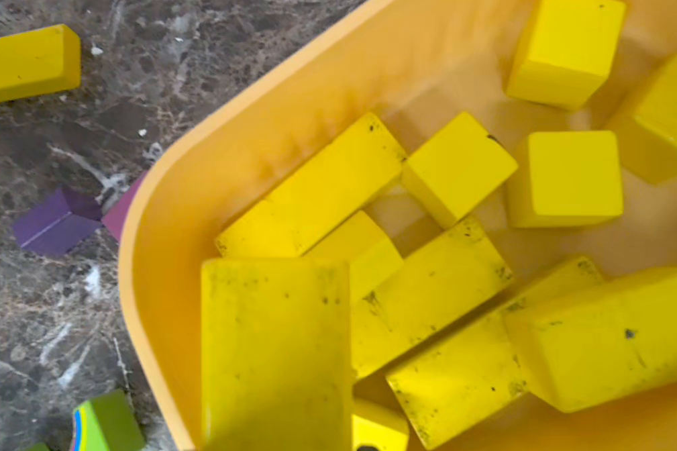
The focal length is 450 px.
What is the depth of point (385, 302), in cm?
18.6
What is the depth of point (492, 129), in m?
0.205
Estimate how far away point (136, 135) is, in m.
0.244
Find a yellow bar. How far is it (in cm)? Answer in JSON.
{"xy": [274, 305], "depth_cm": 8.6}
